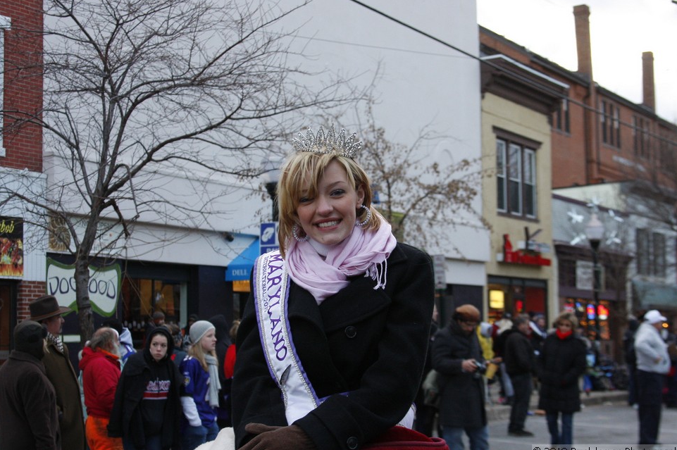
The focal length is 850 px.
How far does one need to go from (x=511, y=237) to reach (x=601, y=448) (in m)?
15.0

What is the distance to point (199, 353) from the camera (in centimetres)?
910

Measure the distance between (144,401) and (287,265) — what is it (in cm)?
576

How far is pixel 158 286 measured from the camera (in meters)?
16.7

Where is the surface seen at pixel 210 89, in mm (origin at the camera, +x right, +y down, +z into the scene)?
(-1491, -1573, 9864)

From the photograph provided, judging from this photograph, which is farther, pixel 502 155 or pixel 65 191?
pixel 502 155

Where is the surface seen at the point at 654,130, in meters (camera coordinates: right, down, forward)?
(14.45, -4.32, 38.83)

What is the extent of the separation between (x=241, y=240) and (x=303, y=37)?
438 cm

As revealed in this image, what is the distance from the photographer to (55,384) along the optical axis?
22.7 ft

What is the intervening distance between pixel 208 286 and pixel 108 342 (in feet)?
29.5

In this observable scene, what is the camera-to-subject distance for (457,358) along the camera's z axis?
923 centimetres

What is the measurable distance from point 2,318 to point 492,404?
9.83 meters

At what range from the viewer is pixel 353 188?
2.73 metres

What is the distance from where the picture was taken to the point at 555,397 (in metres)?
10.3

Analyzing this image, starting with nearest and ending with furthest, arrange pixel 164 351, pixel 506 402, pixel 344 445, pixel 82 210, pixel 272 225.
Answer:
pixel 344 445 < pixel 164 351 < pixel 272 225 < pixel 82 210 < pixel 506 402

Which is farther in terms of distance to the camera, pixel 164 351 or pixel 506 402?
pixel 506 402

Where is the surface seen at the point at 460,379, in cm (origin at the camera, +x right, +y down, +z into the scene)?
(132, 168, 920)

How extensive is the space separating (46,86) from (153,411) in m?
4.40

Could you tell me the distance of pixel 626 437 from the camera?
1315 centimetres

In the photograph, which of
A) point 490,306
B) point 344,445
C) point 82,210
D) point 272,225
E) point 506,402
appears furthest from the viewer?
point 490,306

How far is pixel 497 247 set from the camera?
25.9 m

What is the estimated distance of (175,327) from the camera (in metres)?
12.3

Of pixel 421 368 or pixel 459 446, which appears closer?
pixel 421 368
